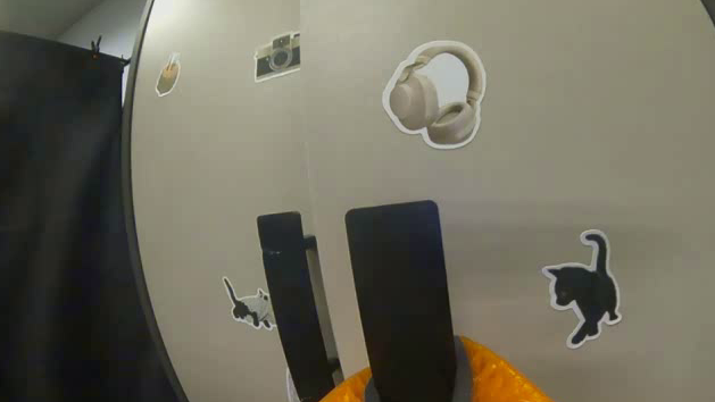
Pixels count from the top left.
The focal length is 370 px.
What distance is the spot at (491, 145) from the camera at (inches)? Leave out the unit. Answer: 5.8
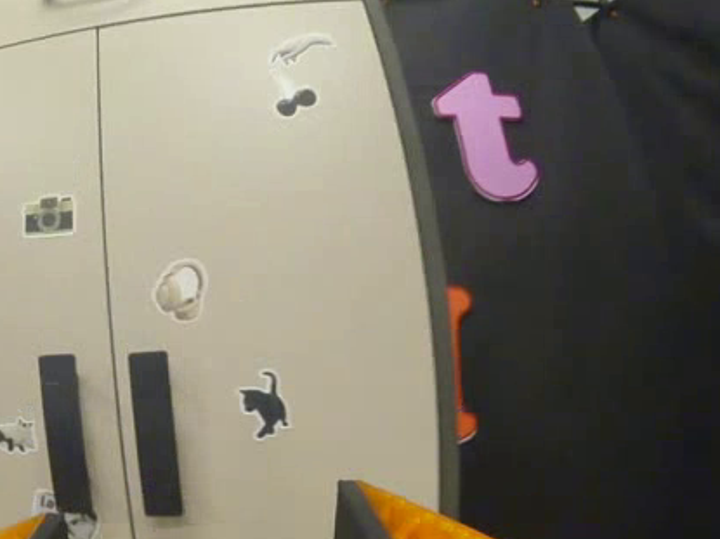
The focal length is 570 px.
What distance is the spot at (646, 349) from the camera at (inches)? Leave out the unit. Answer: 39.3
